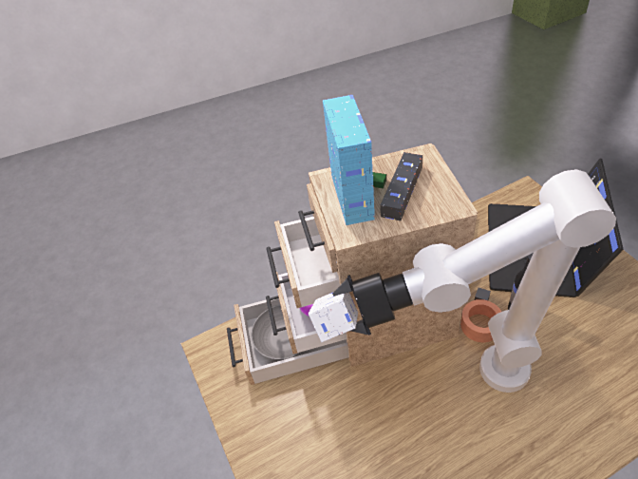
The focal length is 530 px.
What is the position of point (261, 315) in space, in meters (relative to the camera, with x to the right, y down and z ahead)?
(-0.163, 0.214, 1.511)

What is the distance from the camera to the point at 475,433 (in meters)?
1.276

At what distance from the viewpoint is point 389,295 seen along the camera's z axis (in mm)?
1064

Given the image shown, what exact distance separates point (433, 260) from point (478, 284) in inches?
22.59

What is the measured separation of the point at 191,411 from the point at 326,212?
1.330 meters

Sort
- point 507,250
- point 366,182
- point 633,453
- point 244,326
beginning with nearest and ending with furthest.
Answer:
point 507,250 < point 366,182 < point 633,453 < point 244,326

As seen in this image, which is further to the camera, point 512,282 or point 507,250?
point 512,282

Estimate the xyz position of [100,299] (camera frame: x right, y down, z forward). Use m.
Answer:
(-1.047, 0.289, 2.566)

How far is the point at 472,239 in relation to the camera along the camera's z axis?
1.160m

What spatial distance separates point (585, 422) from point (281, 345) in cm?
79.1

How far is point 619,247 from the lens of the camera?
133.1cm

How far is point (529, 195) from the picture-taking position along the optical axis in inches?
70.52

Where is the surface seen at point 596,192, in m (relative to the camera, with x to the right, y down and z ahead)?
(0.483, -0.082, 0.909)

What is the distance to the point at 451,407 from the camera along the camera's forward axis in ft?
4.354

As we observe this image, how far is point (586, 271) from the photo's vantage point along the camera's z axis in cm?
146.6

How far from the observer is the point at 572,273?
1.541 m

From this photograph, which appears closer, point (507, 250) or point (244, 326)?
point (507, 250)

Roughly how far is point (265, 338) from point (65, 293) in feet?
5.118

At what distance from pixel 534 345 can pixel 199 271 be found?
178.5 cm

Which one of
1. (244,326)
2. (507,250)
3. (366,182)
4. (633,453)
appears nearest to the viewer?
(507,250)

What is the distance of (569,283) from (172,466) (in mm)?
1532

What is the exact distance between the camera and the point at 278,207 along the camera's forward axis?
9.392ft
